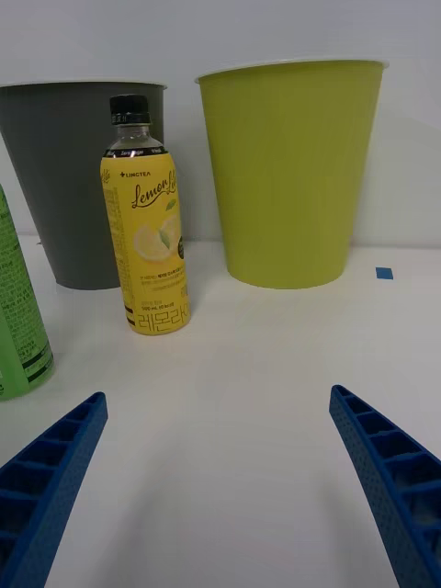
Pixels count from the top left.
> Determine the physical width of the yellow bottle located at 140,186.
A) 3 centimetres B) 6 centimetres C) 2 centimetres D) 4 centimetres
B)
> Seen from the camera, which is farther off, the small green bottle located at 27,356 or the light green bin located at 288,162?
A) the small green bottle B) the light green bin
B)
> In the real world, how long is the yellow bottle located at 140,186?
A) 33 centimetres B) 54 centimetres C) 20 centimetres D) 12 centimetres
C)
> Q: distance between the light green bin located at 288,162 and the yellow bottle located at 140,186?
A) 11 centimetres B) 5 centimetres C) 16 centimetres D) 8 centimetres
C)
